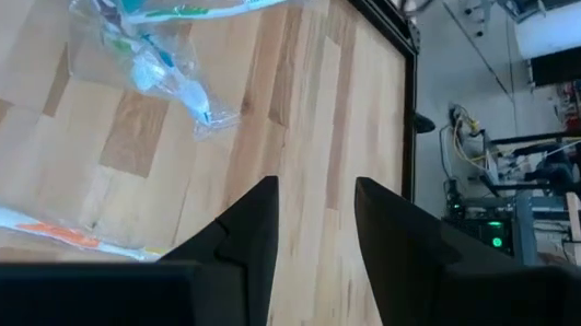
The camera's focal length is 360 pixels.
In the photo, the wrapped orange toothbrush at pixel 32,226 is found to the left of the gripper.
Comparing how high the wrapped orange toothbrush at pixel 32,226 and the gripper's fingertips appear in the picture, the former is lower.
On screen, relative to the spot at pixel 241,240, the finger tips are higher.
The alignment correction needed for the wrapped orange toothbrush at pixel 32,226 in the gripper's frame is 0.198 m to the left and 0.104 m down.
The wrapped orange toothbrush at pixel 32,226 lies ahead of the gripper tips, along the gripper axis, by 0.124 m.
